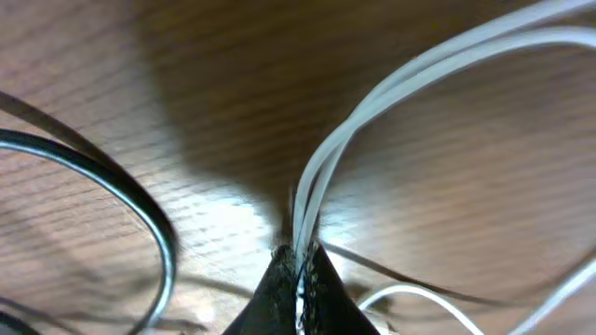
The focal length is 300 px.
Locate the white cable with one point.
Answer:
(320, 177)

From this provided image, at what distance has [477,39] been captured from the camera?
0.07 metres

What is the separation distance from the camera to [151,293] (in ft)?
0.38

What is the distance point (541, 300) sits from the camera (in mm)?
125

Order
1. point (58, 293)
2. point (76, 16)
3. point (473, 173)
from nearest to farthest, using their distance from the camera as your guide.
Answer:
1. point (76, 16)
2. point (473, 173)
3. point (58, 293)

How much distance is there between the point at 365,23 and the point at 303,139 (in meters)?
0.03

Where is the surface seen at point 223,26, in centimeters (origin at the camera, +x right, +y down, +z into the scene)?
(-1.5, -3.0, 6.5)

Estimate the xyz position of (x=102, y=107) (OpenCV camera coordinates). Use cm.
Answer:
(-4.7, -1.4, 7.4)

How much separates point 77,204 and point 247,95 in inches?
2.49

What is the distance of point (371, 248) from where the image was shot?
104 millimetres

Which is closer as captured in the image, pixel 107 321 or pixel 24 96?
pixel 24 96

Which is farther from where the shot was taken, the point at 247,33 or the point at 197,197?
the point at 197,197

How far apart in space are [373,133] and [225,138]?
39mm

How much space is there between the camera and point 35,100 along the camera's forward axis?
72mm

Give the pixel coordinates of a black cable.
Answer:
[140, 201]

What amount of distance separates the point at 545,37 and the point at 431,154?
36 millimetres

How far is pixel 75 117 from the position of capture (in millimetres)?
75

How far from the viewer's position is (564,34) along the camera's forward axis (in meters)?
0.07

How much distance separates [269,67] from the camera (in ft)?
0.23
